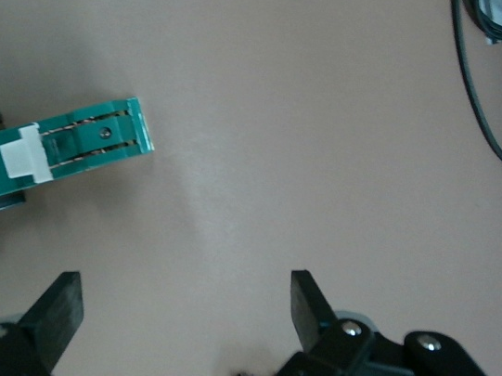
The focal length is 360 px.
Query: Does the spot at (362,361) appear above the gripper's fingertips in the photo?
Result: No.
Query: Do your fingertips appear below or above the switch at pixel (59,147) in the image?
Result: Below.
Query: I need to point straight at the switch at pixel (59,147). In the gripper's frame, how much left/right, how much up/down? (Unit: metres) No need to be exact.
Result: 0.09 metres left / 0.05 metres up.
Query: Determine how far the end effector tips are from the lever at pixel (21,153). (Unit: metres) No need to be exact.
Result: 0.14 metres.
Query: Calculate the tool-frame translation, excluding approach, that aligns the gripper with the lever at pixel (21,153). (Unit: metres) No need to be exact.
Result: 0.11 metres left / 0.05 metres up.
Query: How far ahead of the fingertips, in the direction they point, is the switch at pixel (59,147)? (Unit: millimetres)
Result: 94 millimetres.
